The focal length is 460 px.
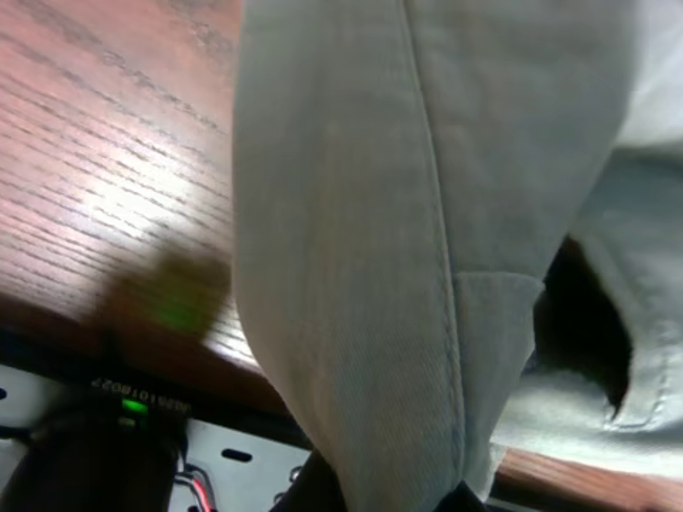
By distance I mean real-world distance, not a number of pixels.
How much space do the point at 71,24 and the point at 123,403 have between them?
0.158 metres

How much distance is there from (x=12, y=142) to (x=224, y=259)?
0.095 metres

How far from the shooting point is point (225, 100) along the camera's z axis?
7.92 inches

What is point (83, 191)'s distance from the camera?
207 mm

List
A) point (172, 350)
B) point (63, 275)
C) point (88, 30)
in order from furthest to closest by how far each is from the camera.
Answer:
point (172, 350) → point (63, 275) → point (88, 30)

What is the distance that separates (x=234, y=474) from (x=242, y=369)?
52 millimetres

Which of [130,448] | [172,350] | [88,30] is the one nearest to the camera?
[130,448]

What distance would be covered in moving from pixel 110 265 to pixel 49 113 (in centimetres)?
6.8

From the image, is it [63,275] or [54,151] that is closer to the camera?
[54,151]

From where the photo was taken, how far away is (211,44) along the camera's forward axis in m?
0.192

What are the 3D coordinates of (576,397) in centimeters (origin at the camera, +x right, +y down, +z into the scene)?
(11.2, 6.7, 21.0)

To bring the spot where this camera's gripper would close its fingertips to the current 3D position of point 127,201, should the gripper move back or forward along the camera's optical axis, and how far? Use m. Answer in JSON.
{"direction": "forward", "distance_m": 0.117}

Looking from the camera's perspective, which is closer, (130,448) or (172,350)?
(130,448)

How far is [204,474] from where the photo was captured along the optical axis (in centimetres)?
23.3

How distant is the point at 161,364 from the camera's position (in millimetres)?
245

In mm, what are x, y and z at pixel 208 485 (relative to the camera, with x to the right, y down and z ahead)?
(-65, 114, 233)

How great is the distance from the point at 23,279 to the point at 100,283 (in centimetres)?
3.1

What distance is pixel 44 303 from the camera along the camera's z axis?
0.224 m

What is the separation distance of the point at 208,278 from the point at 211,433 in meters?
0.075

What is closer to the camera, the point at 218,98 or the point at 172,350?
the point at 218,98

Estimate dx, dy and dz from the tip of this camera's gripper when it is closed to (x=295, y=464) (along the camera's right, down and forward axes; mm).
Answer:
(-31, 75, 148)

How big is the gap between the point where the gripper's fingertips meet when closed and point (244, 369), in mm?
172

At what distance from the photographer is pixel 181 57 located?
0.193m

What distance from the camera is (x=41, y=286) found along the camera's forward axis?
0.220m

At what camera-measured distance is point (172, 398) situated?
23.0cm

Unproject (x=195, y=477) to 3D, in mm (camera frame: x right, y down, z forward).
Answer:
(-70, 108, 230)

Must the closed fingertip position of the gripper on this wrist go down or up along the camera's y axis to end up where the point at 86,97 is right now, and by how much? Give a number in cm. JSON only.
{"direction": "up", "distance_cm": 9.8}
